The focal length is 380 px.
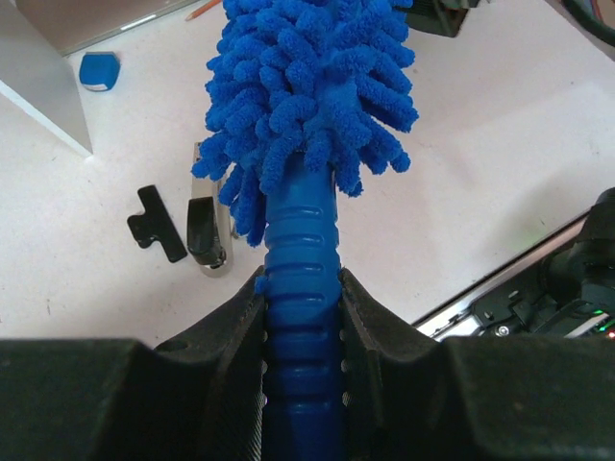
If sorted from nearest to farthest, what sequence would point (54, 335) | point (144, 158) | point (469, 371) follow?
point (469, 371)
point (54, 335)
point (144, 158)

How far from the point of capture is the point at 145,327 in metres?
0.399

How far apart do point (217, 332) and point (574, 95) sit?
0.533 metres

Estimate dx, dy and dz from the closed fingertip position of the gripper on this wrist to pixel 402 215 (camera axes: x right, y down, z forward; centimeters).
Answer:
(10.6, -3.4, 26.9)

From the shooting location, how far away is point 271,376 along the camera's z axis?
0.112 meters

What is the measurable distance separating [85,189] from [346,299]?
1.483 ft

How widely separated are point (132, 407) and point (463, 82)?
52.1cm

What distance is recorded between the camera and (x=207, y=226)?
372mm

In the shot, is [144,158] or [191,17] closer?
[144,158]

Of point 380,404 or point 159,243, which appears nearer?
point 380,404

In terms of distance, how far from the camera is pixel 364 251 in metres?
0.409

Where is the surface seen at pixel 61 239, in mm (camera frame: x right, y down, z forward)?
(-287, 11, 437)

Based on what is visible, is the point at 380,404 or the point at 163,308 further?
the point at 163,308

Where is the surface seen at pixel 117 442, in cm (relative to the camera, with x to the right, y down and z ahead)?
(-1.5, 1.7, 3.0)

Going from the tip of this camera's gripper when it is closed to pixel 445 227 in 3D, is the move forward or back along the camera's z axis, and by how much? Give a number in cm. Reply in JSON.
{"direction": "forward", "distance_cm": 26.1}

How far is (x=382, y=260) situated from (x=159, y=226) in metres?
0.250

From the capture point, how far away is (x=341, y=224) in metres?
0.420

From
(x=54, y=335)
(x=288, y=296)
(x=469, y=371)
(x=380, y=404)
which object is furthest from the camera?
(x=54, y=335)

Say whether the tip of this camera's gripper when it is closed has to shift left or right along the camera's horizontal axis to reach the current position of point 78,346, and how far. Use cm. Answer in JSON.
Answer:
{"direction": "left", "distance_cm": 1.9}

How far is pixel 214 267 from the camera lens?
406 mm

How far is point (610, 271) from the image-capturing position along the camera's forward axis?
0.872 feet

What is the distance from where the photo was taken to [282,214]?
12.8 cm

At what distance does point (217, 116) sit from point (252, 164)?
0.022m

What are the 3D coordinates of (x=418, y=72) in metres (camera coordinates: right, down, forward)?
(0.140, -0.199, 0.474)

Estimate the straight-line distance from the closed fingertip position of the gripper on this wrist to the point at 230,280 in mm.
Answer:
275

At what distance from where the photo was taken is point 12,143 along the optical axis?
483 millimetres

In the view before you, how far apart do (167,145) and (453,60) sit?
37.6 centimetres
